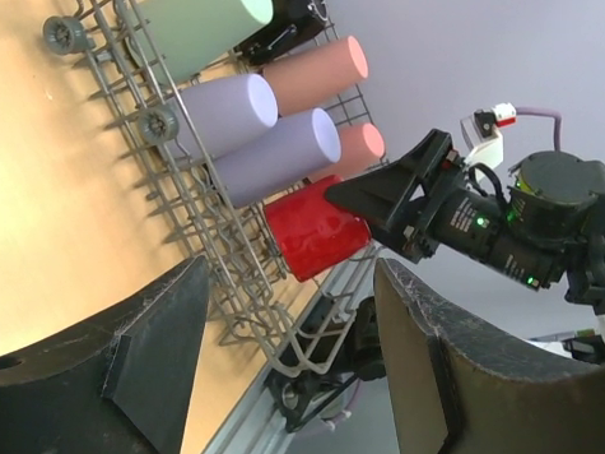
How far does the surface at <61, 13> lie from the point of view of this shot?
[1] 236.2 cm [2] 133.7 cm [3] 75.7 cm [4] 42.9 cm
4
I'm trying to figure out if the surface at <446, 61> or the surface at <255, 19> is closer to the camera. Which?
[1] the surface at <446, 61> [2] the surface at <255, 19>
2
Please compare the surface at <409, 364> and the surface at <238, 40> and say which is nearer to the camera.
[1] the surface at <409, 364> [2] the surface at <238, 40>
1
